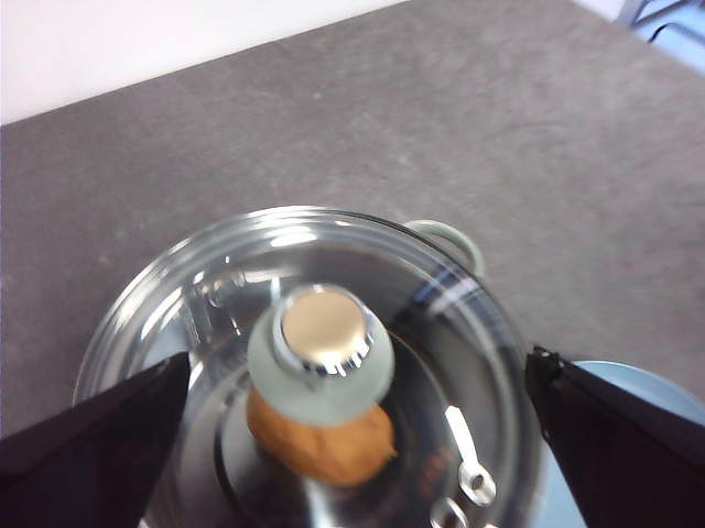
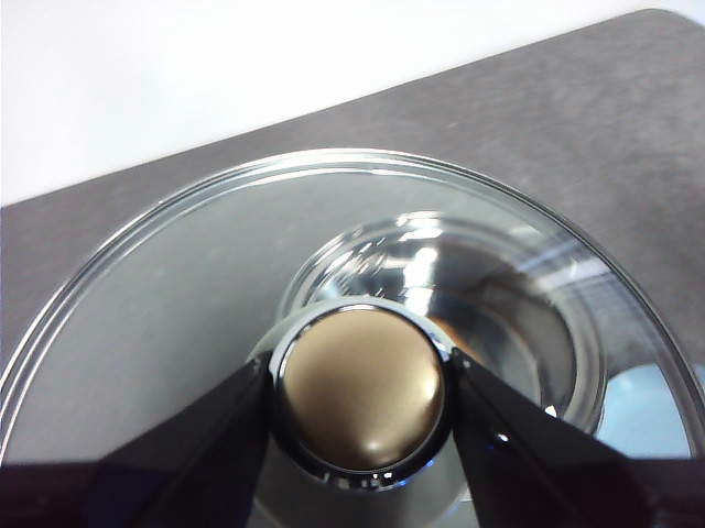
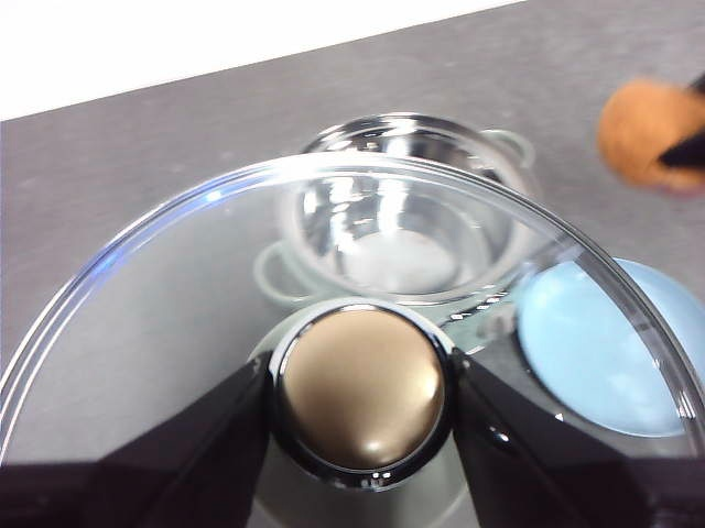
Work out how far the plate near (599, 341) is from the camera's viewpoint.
I'd estimate 51.4 centimetres.

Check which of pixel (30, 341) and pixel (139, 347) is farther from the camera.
Farther: pixel (139, 347)

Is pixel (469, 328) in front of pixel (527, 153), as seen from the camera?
Yes.

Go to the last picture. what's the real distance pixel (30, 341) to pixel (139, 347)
It comes to 39.9 centimetres.

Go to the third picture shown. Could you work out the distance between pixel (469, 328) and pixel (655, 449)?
About 21.1 centimetres, straight-line.

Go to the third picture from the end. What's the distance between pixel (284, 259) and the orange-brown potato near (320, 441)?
That's roughly 12.2 centimetres.

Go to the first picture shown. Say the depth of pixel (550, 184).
Approximately 59.4 centimetres.

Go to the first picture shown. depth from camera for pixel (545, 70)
Roughly 74.2 centimetres.

